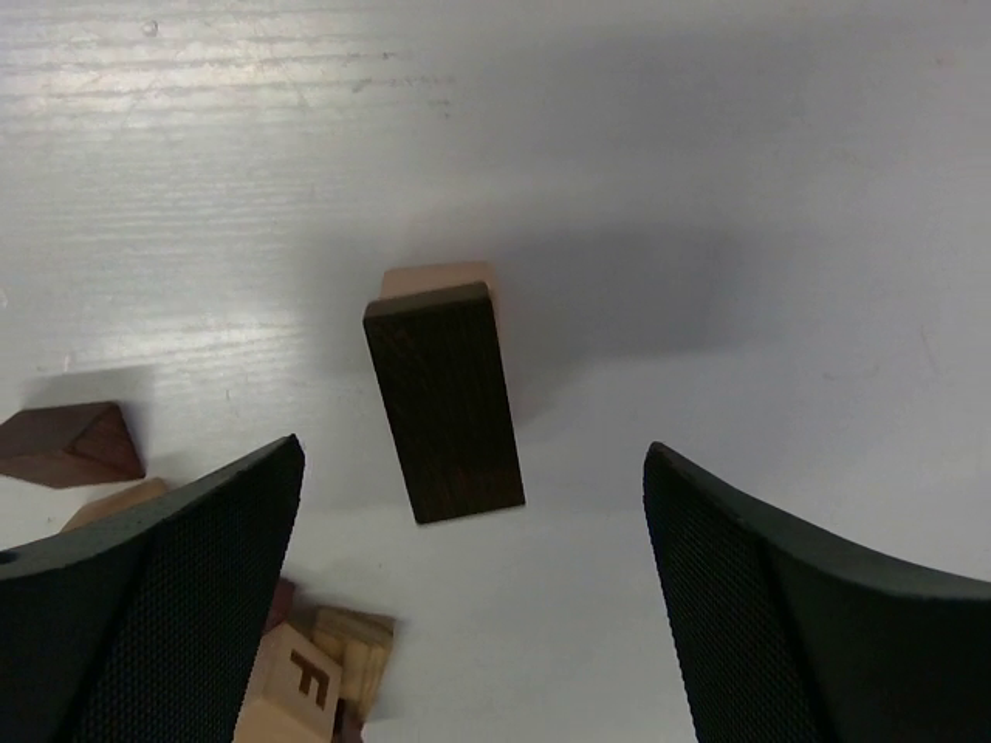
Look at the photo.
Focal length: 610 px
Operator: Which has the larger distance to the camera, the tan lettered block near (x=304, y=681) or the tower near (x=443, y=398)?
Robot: the tan lettered block
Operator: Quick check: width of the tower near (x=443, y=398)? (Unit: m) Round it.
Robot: 0.03 m
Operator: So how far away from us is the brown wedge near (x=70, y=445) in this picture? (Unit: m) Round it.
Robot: 0.16 m
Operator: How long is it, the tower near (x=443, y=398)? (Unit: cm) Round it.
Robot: 7 cm
